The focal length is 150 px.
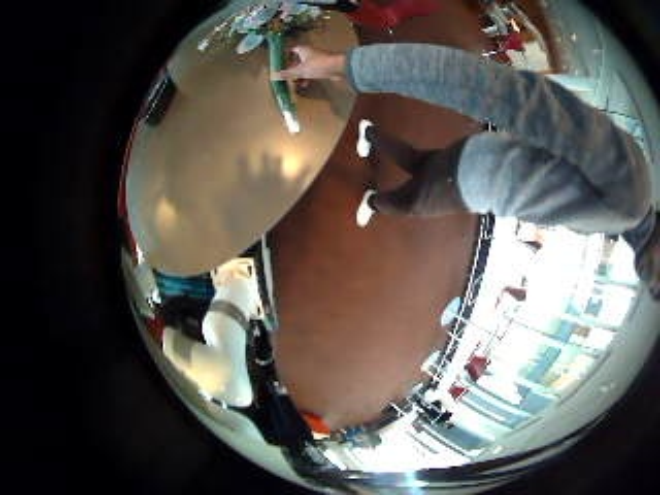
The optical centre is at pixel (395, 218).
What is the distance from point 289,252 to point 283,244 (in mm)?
74

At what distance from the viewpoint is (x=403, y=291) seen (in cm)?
168.4

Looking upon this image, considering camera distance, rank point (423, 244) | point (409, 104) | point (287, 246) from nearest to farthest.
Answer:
point (287, 246)
point (409, 104)
point (423, 244)

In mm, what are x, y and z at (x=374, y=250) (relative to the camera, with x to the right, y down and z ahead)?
(-192, 293, 1363)

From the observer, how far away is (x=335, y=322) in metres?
1.212

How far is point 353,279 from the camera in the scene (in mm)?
1276

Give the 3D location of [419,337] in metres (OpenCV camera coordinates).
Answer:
(0.390, 1.944, 2.115)

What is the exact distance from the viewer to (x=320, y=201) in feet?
3.357

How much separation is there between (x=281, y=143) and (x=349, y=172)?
902mm

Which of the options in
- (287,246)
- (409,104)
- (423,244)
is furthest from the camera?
(423,244)

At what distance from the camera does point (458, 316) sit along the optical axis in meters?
2.535

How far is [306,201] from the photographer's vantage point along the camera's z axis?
3.153 ft

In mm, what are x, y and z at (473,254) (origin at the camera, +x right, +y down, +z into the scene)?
(1469, 698, 2704)

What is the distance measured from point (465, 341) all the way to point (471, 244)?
2.244 meters

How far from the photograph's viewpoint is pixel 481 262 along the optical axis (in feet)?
8.566

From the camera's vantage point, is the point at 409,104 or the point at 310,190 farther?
the point at 409,104

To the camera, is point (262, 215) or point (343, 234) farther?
point (343, 234)

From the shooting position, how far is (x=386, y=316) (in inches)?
62.35

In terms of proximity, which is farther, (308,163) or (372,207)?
(372,207)

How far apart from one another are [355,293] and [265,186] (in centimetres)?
130.8

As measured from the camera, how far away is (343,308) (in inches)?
49.16

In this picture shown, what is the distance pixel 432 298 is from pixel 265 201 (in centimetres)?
233.8

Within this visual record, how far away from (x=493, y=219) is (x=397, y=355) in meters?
2.772
